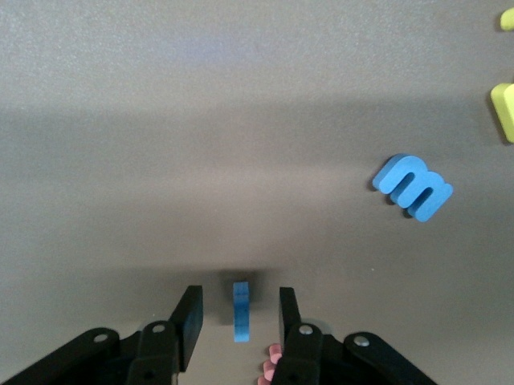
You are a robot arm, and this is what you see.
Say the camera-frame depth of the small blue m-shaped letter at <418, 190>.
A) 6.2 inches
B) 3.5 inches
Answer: A
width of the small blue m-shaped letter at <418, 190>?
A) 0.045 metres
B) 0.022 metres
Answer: B
